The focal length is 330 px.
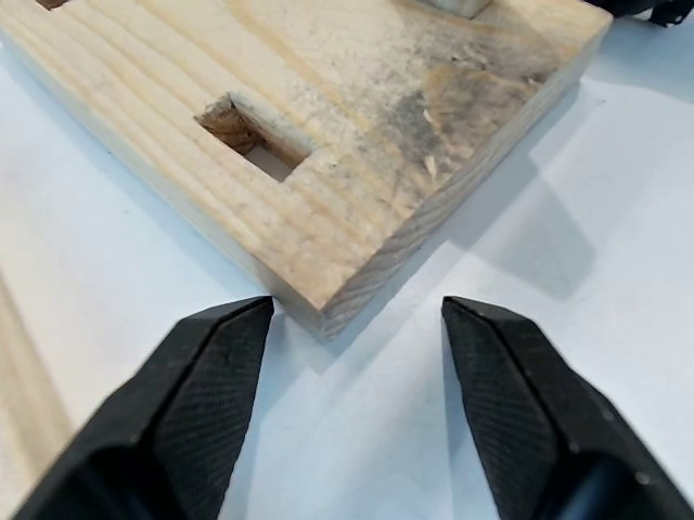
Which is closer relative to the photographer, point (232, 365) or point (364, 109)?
point (232, 365)

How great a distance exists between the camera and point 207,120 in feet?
0.344

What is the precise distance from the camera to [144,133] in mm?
101

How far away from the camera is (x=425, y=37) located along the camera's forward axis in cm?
11.0

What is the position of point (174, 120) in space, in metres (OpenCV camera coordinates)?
(-0.056, -0.050, 0.102)

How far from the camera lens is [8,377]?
97mm

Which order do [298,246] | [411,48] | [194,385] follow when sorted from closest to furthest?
[194,385] < [298,246] < [411,48]

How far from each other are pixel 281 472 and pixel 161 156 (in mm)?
97

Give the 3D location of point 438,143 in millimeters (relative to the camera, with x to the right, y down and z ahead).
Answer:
(25, -40, 95)

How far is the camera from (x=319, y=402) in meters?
0.096

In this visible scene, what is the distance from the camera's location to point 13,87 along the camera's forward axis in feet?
0.496

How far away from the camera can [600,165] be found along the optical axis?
12.2cm

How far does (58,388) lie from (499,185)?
158 mm

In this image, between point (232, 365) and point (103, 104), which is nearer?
point (232, 365)

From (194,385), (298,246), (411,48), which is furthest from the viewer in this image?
(411,48)

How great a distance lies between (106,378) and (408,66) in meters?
0.134

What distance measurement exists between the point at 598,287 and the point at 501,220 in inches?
1.43

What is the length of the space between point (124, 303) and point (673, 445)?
0.167 meters

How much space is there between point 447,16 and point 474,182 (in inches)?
2.30

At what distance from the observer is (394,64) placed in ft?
0.347

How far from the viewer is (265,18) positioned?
0.117 m

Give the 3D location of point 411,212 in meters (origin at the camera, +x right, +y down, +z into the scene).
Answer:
(0.016, -0.018, 0.087)
